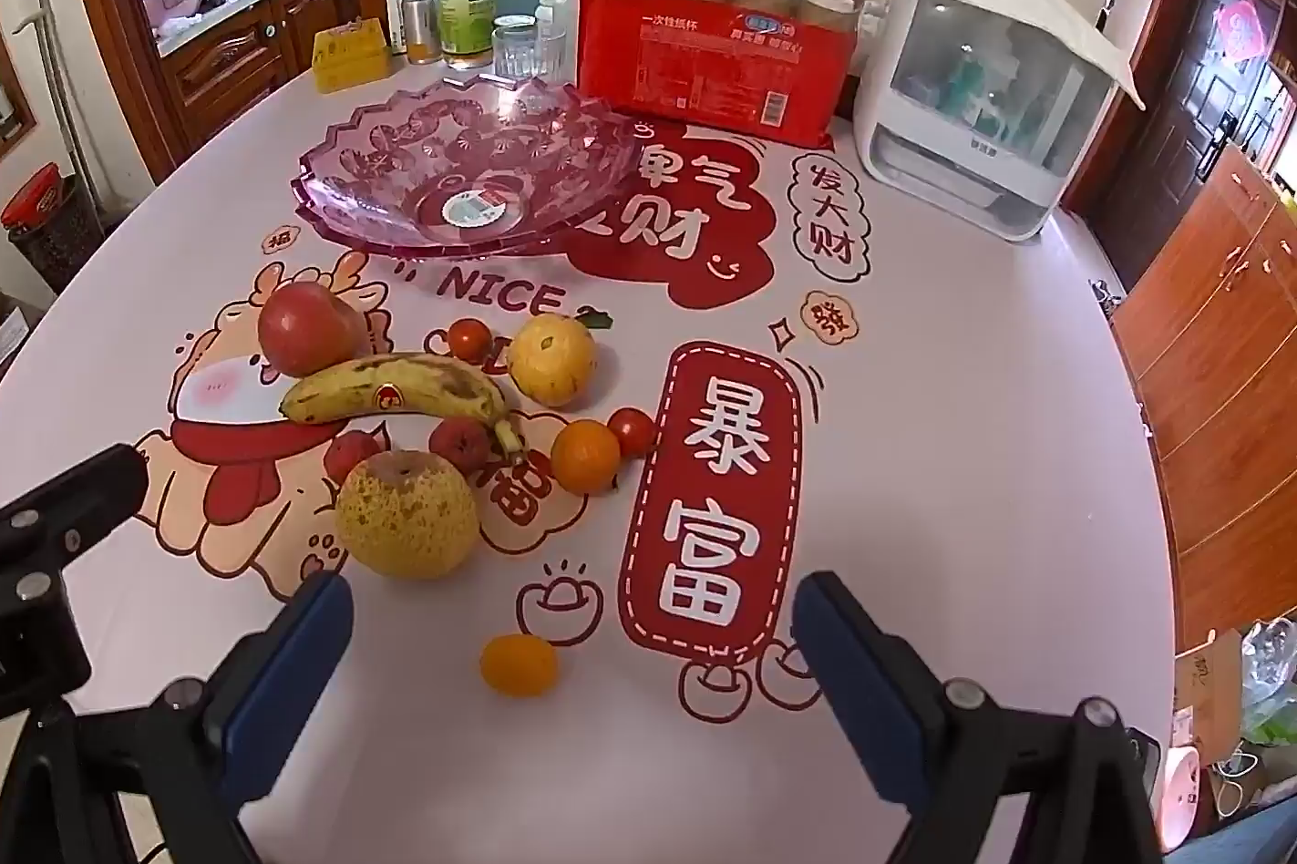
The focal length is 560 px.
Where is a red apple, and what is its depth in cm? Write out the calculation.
Position in the image: (461, 437)
Edge pixels: (437, 424), (489, 460)
Span in the image = sqrt((489 - 437)^2 + (460 - 424)^2) = 63 px
True span ≈ 3.5 cm
Depth = focal length * true span / span in the image = 560 * 3.5 / 63 = 31.1 cm
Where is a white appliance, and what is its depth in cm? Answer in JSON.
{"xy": [988, 83], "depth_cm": 37.3}
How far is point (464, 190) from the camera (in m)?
0.464
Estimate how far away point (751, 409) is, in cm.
35.0
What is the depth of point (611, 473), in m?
0.296
